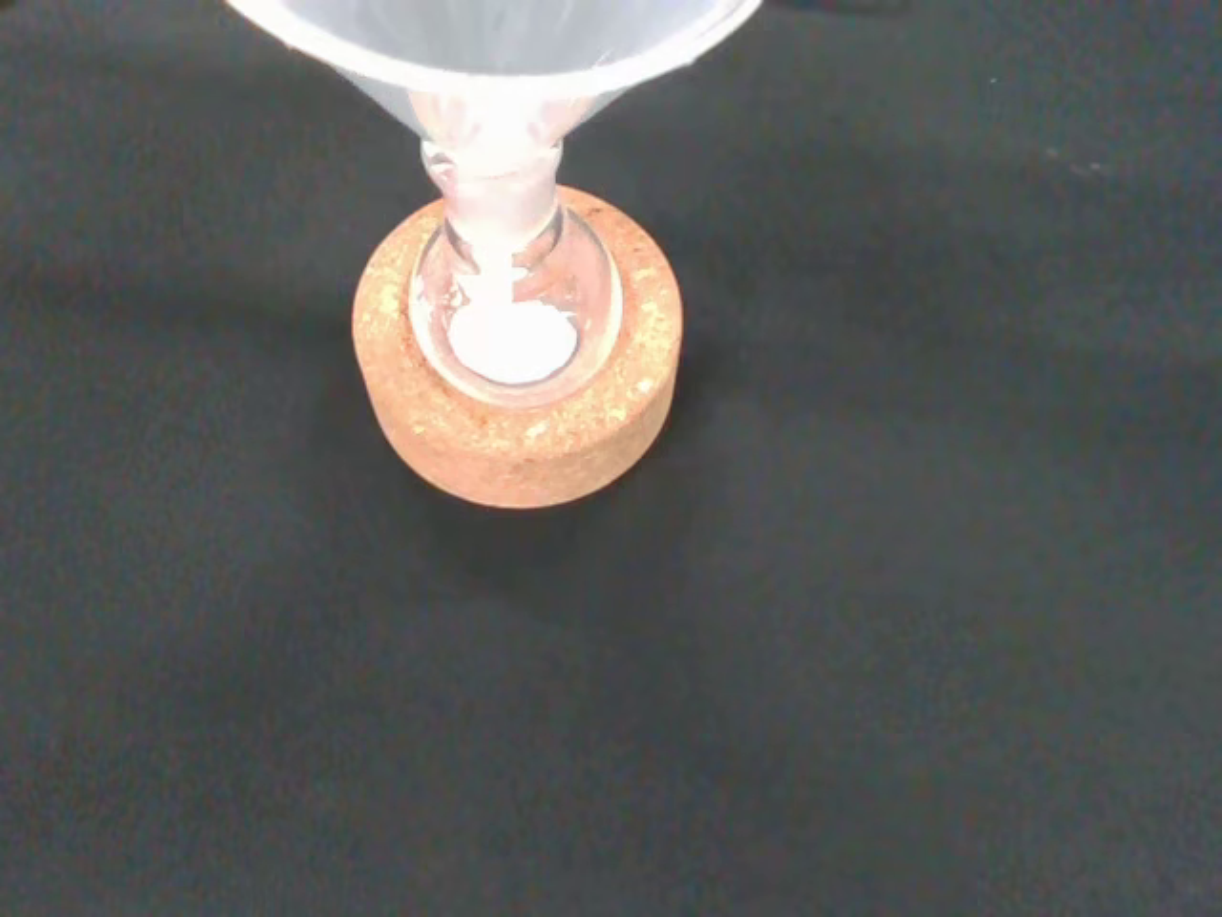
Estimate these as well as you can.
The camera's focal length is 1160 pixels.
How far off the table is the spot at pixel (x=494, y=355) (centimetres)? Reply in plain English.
It's 3.5 cm up.
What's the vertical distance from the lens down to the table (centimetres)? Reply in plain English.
The camera is at 26.5 cm.
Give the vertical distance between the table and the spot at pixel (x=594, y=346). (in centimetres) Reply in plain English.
It's 3.2 cm up.
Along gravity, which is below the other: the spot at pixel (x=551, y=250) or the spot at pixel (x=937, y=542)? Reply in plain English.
It's the spot at pixel (x=937, y=542).
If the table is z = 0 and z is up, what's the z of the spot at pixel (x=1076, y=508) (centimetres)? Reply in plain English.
Its height is 0.0 cm.
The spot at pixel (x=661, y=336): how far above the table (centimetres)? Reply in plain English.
It's 2.9 cm up.
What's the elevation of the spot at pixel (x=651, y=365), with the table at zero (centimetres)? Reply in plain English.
Its height is 2.9 cm.
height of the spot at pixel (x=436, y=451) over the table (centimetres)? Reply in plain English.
Its height is 2.3 cm.
